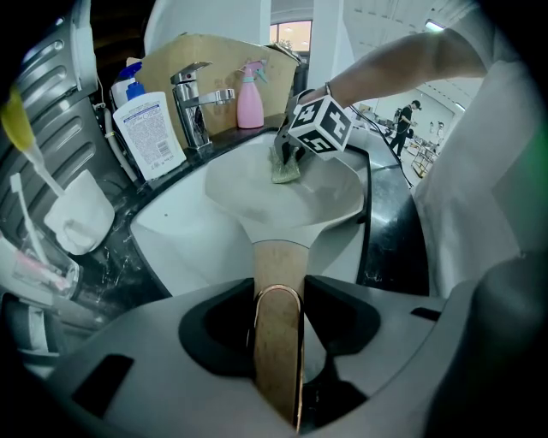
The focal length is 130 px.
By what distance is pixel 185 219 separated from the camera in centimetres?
21.6

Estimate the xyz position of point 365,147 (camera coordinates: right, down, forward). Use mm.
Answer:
(255, -196, 300)

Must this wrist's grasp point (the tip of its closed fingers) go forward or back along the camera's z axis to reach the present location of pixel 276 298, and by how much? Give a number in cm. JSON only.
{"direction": "back", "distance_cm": 2.8}

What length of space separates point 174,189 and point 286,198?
0.238 m

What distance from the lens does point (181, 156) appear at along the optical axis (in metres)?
0.212

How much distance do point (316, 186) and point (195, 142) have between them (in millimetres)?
309

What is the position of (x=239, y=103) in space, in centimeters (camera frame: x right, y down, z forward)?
(-10.7, -33.5, 30.7)

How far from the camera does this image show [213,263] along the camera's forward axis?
178 mm

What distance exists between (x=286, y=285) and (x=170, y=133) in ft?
0.953

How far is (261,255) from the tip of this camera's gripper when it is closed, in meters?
0.028

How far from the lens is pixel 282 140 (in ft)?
0.842

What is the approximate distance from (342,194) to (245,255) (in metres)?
0.226

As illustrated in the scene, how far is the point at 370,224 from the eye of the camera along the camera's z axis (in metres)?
0.134

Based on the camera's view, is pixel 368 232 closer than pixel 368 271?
No

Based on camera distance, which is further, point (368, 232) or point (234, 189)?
point (234, 189)

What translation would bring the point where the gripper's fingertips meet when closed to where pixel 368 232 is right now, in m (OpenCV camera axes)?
(0.097, -0.035, 0.018)

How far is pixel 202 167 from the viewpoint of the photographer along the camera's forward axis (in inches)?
9.32

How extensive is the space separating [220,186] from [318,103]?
0.225m

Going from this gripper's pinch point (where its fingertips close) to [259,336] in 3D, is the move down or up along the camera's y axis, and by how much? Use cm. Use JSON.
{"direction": "down", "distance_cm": 2.3}

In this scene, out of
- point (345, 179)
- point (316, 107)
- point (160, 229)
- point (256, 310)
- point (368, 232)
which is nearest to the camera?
point (256, 310)

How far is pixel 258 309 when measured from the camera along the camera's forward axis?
0.249ft

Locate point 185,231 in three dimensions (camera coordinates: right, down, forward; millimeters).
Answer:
(-162, 27, 205)

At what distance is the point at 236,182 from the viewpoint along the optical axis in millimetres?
295

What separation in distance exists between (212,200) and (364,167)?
12.60 inches

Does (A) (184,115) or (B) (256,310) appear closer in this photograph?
(B) (256,310)

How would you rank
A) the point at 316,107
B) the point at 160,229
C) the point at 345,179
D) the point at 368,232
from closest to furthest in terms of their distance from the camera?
1. the point at 368,232
2. the point at 316,107
3. the point at 160,229
4. the point at 345,179

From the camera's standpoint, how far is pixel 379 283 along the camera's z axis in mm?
90
